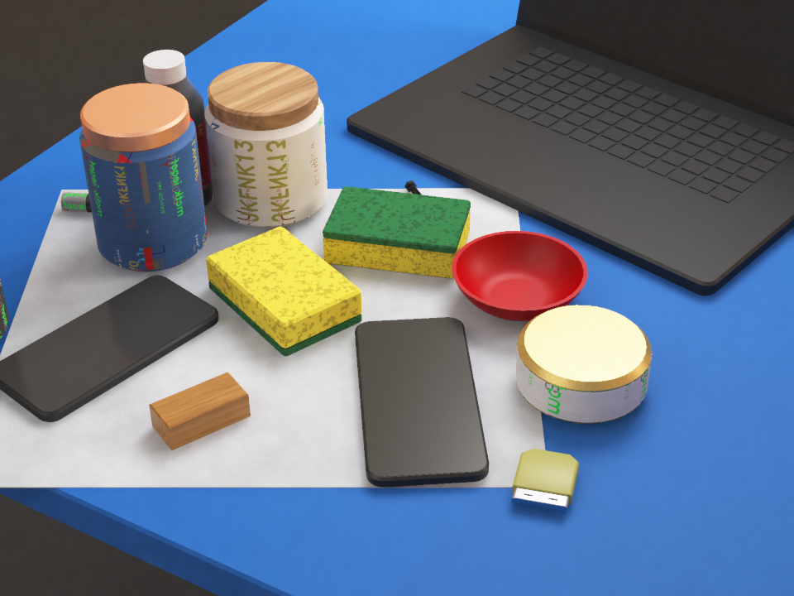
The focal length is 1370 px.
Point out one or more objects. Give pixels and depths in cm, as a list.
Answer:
- phone (103, 347): 91.4 cm
- laptop (620, 127): 113.0 cm

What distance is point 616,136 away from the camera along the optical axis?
1.12 metres

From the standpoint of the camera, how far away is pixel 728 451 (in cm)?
84.3

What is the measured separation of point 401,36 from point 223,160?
1.133ft

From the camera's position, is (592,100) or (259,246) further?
(592,100)

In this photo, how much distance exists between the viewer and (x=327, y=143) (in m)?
1.14

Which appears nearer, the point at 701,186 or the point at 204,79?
the point at 701,186

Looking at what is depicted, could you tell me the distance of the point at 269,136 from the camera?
98.7 centimetres

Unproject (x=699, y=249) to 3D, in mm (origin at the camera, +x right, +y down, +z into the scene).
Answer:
(218, -35, 993)

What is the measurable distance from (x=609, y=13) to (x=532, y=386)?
47.9 centimetres

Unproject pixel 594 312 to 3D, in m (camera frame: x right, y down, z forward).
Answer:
(0.129, 0.009, 0.896)

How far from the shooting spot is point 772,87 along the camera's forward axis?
1.13 metres

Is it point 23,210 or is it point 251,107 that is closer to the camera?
point 251,107

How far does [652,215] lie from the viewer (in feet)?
3.37

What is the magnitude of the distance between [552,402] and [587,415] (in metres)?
0.02

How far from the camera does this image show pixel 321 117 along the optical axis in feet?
3.32

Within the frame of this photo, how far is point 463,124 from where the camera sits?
3.733 feet

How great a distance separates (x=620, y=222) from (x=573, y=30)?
0.29 metres
